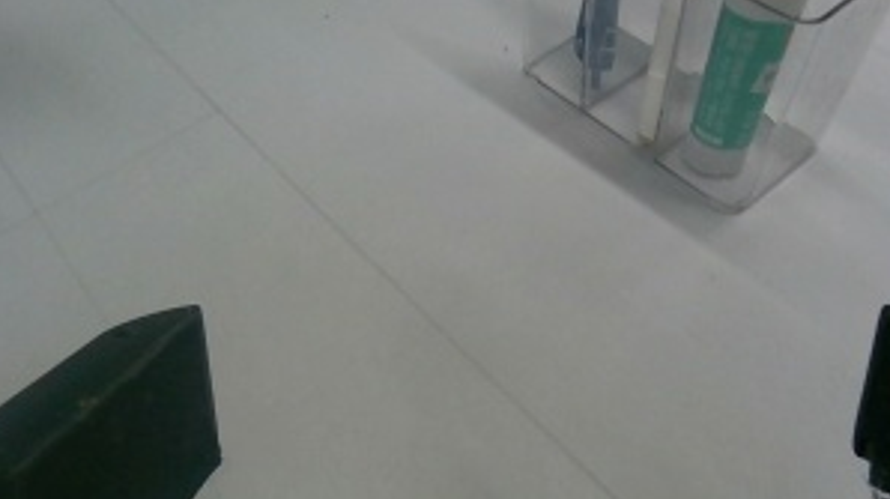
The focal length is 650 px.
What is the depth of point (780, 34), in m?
0.192
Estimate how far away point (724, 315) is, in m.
0.232
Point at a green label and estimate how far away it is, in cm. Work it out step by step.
Pixel: (751, 43)
Endpoints: (707, 72), (770, 90)
Span in pixels = sqrt((770 - 707)**2 + (90 - 72)**2) = 66 px
True span ~ 2.2 cm
Distance = focal length * true span / span in pixels = 650 * 2.2 / 66 = 21.7 cm
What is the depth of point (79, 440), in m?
0.063
